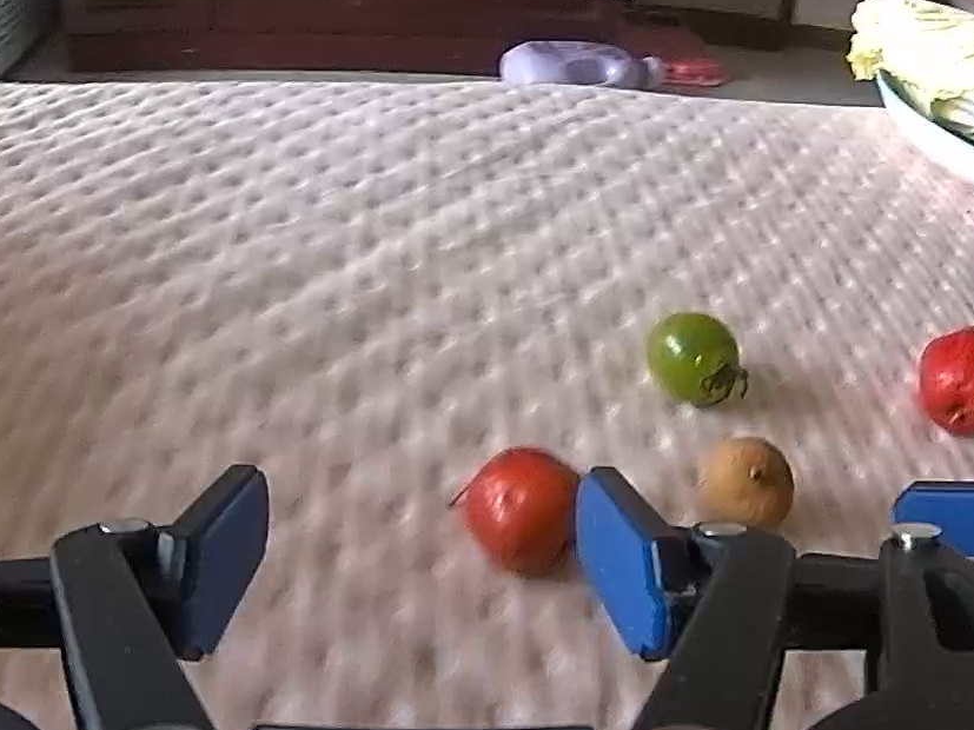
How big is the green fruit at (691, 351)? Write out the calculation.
Physical span: about 3.1 cm
Edges: (680, 313), (709, 407)
Span in the image = sqrt((709 - 680)^2 + (407 - 313)^2) = 98 px
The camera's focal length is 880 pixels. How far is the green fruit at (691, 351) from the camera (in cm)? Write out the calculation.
Distance = focal length * physical span / span in the image = 880 * 3.1 / 98 = 27.8 cm
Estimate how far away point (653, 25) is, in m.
1.96
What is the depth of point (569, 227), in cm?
36.0
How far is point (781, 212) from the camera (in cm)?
38.2
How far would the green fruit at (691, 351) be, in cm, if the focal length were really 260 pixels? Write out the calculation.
Distance = focal length * physical span / span in the image = 260 * 3.1 / 98 = 8.2 cm
